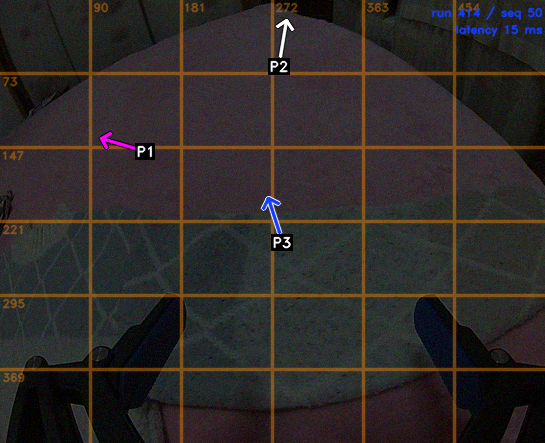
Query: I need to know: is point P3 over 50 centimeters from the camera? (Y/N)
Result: N.
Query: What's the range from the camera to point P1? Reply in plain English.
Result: The estimated depth of point P1 from the camera is 43.7 centimeters.
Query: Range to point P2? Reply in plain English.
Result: Point P2 is at a depth of 68.8 centimeters.
